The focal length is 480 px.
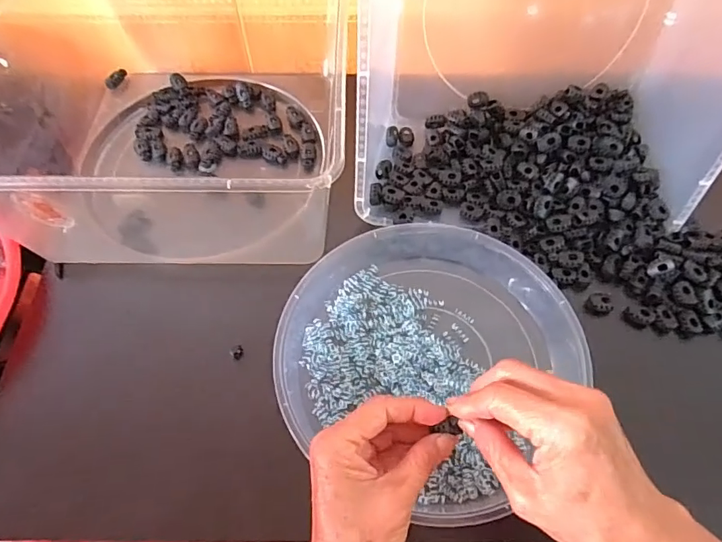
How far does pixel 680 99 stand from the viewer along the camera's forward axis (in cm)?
43.3

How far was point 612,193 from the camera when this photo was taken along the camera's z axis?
1.481 ft

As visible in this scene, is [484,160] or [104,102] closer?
[484,160]

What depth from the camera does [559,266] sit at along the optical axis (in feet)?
1.427

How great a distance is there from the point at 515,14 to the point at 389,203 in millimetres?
225

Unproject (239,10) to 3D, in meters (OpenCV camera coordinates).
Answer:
(-0.132, -0.282, 0.524)

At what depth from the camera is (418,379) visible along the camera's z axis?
1.242 ft

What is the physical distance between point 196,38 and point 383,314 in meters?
0.394

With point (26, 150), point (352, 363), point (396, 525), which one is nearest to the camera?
point (396, 525)

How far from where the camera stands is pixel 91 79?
558 millimetres

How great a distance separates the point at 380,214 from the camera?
468mm

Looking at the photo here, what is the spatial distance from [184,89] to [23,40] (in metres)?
0.162

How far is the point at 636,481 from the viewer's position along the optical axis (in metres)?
0.233

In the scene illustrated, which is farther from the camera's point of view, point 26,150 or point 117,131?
point 117,131

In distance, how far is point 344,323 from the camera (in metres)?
0.410

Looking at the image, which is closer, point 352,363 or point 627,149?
point 352,363

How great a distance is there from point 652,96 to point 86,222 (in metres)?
0.561

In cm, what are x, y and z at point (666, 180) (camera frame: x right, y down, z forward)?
(28.7, -8.4, 45.1)

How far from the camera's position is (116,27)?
54.1 centimetres

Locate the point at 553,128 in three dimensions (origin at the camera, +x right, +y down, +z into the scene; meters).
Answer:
(0.194, -0.144, 0.486)

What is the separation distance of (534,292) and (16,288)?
44.9cm

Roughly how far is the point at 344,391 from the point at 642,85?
0.420 m

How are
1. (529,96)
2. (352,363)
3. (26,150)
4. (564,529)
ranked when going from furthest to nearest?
(529,96) > (26,150) > (352,363) > (564,529)
